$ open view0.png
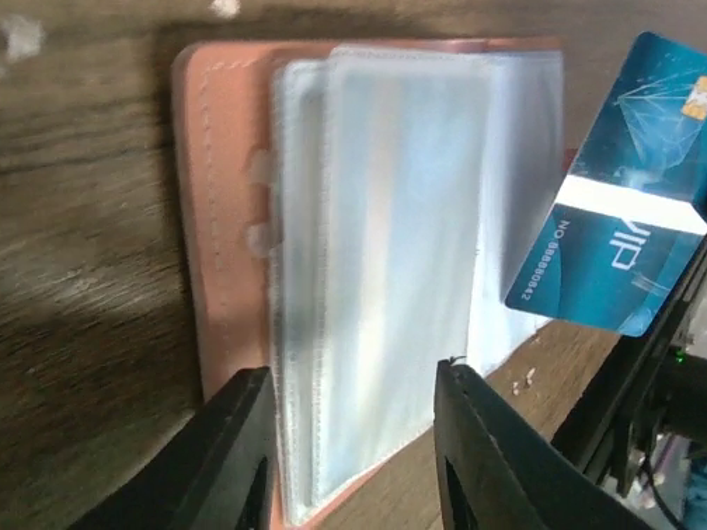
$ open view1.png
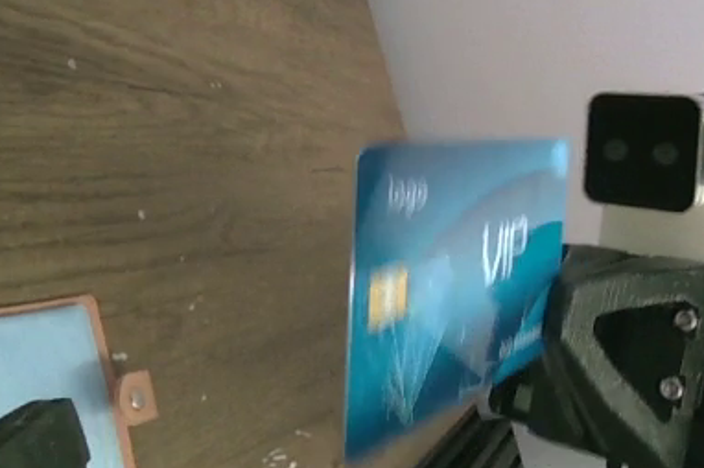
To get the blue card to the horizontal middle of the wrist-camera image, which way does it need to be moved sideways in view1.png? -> Left
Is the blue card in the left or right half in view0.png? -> Right
